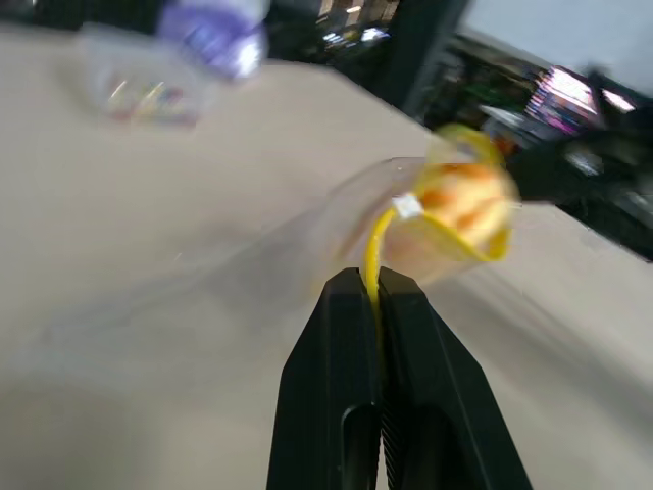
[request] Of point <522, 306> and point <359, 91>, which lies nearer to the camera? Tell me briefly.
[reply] Pretty sure it's point <522, 306>.
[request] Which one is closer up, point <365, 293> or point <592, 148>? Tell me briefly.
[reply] It looks like point <365, 293> is nearer.
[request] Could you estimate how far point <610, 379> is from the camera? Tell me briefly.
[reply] Roughly 29.6 cm from the viewpoint.
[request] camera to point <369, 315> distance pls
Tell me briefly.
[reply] Roughly 7.3 cm.
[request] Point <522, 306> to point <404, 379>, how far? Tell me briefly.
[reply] The distance is about 31.3 cm.
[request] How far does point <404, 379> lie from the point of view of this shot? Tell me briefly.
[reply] Somewhere near 6.3 cm.
